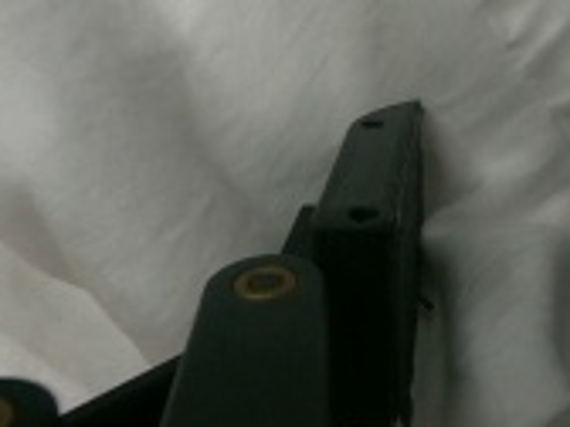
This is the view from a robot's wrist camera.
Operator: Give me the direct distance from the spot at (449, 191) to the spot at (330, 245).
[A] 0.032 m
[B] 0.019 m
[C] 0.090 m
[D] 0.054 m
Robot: A
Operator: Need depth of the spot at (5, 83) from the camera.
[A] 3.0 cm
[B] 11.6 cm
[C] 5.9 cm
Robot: B
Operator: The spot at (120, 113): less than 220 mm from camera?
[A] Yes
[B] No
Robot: A
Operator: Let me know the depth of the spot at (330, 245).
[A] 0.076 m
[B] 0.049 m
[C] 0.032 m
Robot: A
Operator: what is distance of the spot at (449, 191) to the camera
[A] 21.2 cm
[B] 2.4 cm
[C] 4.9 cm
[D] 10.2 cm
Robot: D
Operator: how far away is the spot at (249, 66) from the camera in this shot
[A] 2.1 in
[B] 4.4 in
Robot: B
